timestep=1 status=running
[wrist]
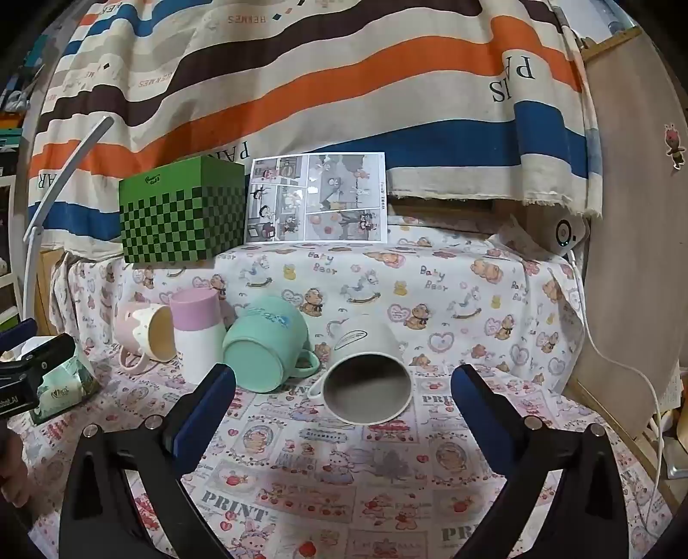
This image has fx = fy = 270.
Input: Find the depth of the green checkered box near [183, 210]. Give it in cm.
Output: 27.9 cm.
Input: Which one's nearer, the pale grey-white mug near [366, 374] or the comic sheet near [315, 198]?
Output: The pale grey-white mug.
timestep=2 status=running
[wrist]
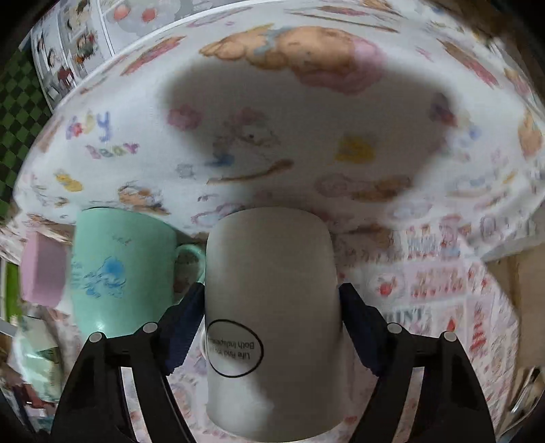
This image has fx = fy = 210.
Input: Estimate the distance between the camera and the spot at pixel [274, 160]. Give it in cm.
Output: 7.0 cm.
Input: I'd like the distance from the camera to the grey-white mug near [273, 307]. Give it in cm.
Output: 7.9 cm.
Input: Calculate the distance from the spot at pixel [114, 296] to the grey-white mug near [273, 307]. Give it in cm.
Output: 9.5 cm.
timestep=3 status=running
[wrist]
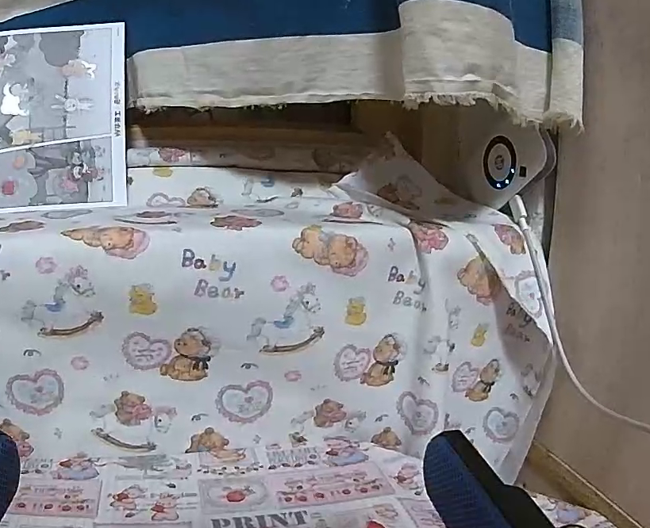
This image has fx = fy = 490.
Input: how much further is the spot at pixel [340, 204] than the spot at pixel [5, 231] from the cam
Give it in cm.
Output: 10.7 cm.
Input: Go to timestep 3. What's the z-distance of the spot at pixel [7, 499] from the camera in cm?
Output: 8.2 cm.
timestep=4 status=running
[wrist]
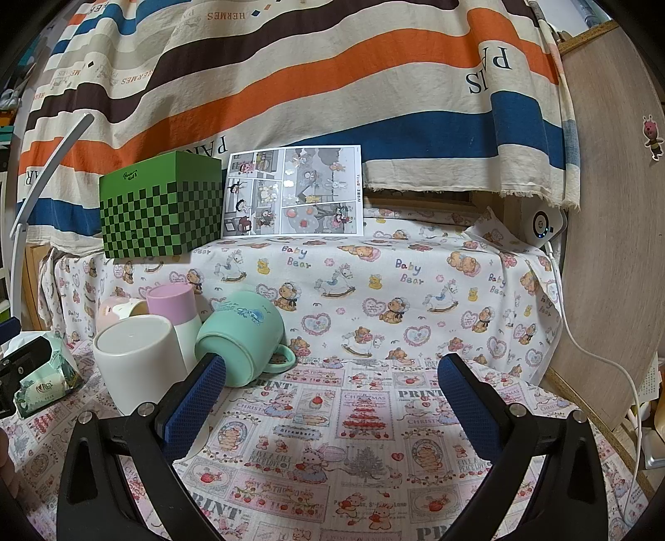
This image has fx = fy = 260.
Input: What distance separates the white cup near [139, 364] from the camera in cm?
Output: 12.8 cm.
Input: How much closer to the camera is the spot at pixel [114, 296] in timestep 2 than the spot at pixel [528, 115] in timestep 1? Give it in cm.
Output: 9.2 cm.
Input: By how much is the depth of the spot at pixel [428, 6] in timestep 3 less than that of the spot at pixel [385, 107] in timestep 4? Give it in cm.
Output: 7.9 cm.
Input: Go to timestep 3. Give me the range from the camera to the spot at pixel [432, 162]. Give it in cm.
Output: 43.4 cm.
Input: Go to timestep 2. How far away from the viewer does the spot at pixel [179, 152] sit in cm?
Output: 6.3 cm.
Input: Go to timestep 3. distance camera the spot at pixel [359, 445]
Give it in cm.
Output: 32.5 cm.
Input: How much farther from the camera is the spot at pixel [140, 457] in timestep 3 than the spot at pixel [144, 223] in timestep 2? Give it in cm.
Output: 16.2 cm.
